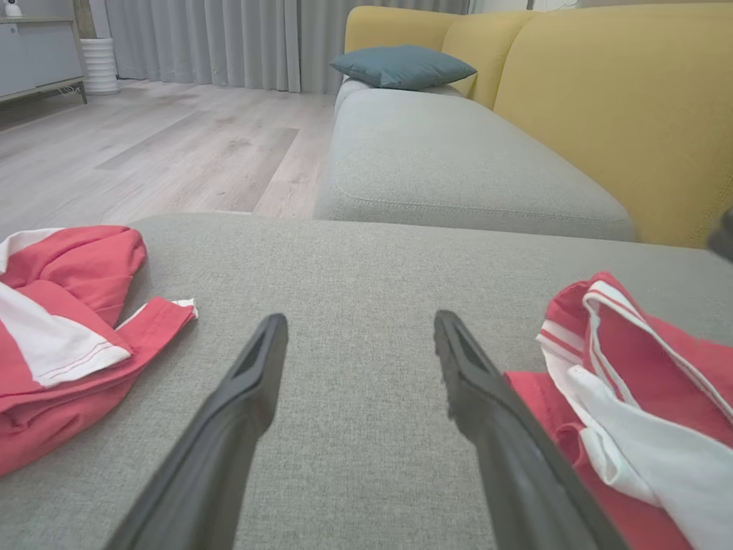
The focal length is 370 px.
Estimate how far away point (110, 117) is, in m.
2.194
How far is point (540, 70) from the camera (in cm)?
112.1
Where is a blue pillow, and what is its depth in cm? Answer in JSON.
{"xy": [400, 66], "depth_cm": 151.7}
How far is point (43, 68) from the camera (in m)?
2.058
